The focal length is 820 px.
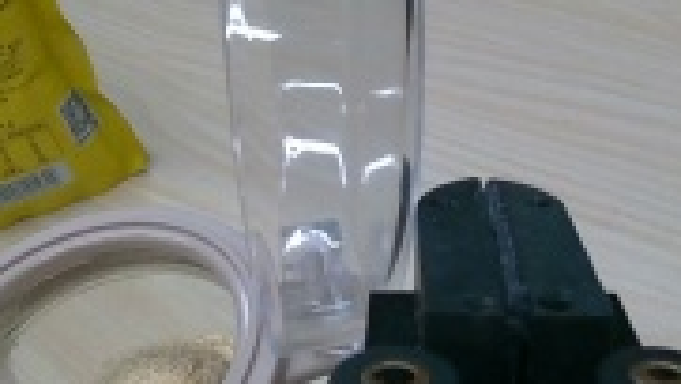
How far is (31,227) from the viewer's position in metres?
0.337

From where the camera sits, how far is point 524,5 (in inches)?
15.68

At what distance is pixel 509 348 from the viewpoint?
8.0cm

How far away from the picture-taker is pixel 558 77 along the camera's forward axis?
35.2 cm

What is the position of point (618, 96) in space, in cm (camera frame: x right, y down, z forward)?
(11.7, -4.1, 33.6)

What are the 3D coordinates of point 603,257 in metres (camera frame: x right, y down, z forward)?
(0.091, 0.023, 0.275)

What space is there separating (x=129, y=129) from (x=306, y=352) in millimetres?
212

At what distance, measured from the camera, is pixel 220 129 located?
363 millimetres

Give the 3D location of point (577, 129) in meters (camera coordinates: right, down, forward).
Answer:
(0.096, -0.025, 0.325)

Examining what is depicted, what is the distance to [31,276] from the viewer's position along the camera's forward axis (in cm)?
18.6

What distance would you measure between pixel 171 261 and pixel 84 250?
0.019 m

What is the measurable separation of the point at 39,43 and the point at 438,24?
185 millimetres

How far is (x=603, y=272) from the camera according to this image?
27.0 centimetres

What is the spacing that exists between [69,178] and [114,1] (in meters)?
0.167

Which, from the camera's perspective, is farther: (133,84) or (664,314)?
(133,84)

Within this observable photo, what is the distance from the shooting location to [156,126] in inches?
14.72

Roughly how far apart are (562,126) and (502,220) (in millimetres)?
235

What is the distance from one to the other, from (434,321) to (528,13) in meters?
0.338

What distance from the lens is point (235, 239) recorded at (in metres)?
0.177
